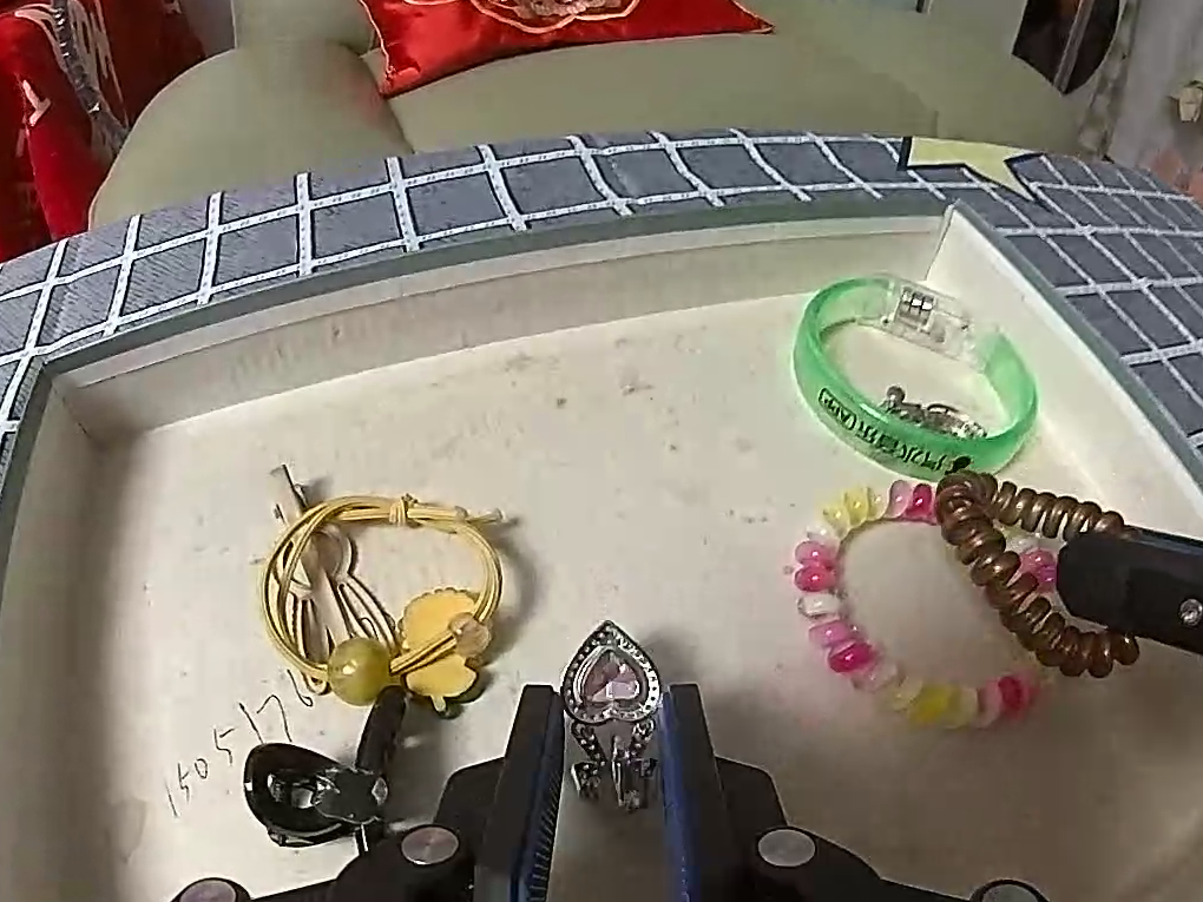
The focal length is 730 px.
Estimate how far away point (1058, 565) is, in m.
0.138
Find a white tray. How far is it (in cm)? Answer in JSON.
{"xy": [609, 393], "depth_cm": 19.1}
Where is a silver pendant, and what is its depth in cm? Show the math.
Location: (609, 691)
Endpoints: (605, 780), (615, 625)
Apparent size = √((615 - 605)² + (780 - 625)²) = 155 px
Real size ≈ 3.0 cm
Distance = focal length × real size / apparent size = 730 × 3.0 / 155 = 14.1 cm
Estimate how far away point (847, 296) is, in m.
0.206
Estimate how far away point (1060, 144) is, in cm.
60.0
